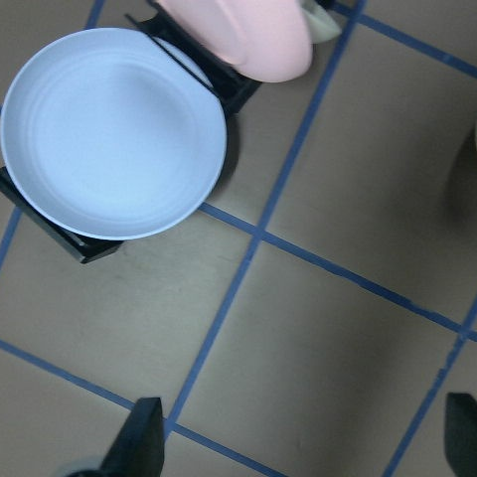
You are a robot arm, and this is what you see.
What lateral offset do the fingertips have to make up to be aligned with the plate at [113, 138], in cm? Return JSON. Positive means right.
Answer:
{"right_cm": -16.4}
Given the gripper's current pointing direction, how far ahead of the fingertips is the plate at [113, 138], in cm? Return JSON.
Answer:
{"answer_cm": 31.0}
